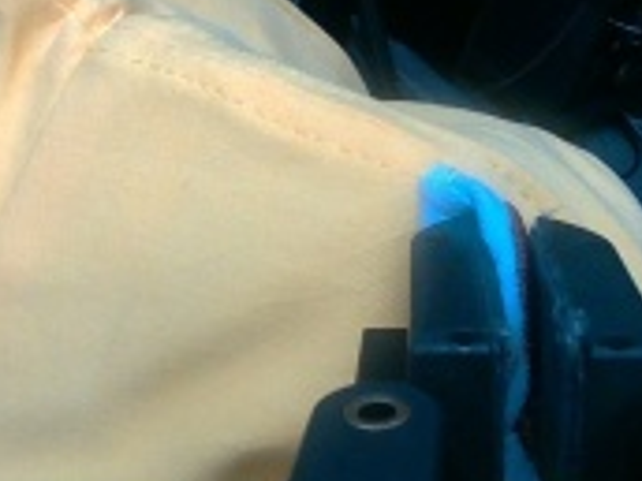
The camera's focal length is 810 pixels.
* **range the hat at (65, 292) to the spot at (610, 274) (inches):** 3.9
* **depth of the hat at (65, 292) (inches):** 5.9
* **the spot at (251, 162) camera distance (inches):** 5.5
